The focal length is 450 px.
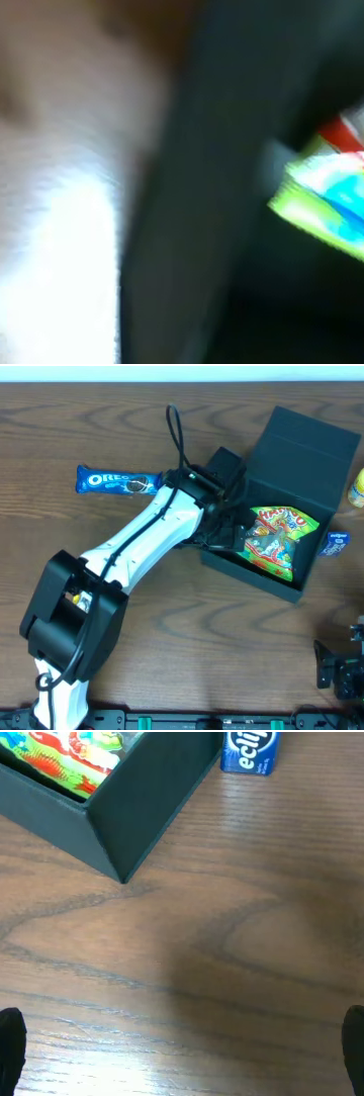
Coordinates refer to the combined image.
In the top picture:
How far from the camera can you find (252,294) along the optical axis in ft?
0.57

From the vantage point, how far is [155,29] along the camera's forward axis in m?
0.14

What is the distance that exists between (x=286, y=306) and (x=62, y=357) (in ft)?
0.29

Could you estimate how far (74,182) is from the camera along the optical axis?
0.15 meters

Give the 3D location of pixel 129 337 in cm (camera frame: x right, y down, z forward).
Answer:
(-2.0, 6.1, 17.6)

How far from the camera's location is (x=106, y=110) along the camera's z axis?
0.471ft

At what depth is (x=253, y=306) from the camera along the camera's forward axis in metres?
0.18

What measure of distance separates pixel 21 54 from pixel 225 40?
62 mm

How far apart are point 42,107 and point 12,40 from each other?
2.1 centimetres

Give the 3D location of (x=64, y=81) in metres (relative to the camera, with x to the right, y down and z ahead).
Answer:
(-0.036, -0.031, 0.139)

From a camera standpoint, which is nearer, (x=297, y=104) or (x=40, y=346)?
(x=297, y=104)

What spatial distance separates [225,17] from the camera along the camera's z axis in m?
0.14

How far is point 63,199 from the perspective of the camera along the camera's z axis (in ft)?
0.50

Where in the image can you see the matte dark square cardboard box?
(173, 208)

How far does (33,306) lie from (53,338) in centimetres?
1.6

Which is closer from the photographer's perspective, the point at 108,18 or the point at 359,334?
the point at 108,18

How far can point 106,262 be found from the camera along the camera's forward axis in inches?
6.38
